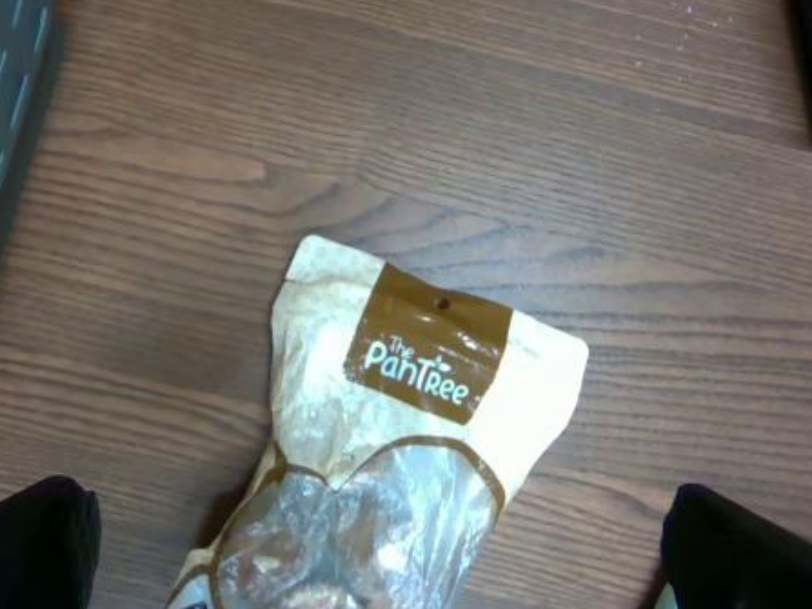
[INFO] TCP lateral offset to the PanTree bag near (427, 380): Right 0.027 metres
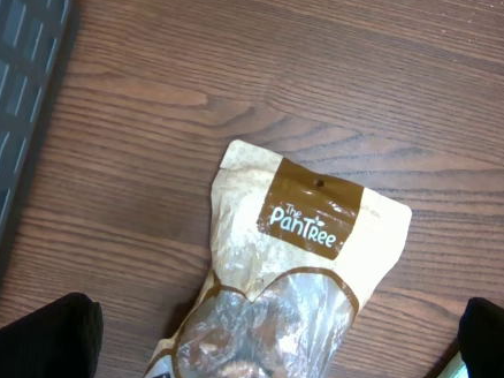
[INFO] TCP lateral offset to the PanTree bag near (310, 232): Right 0.027 metres
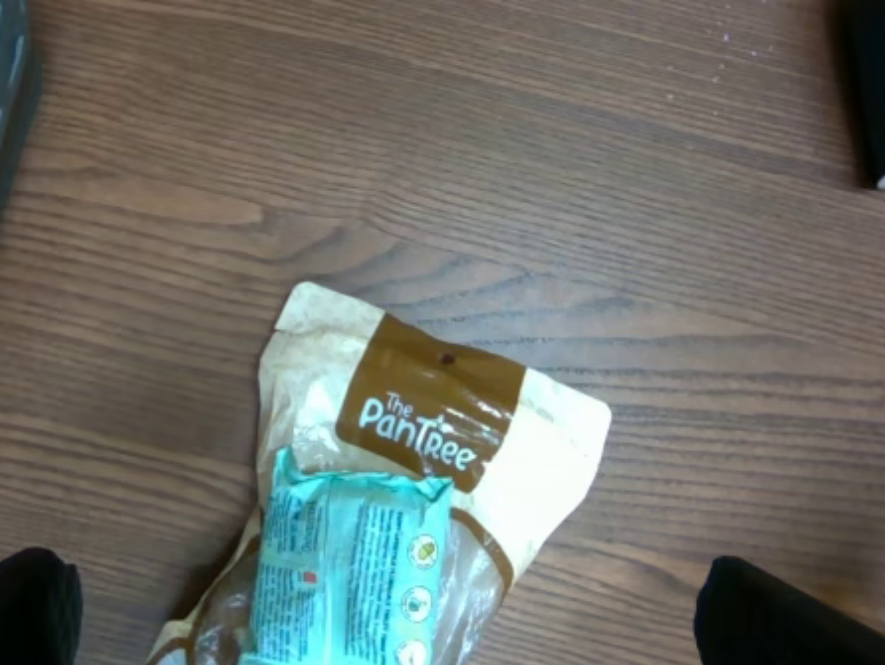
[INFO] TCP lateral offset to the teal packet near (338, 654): Left 0.015 metres
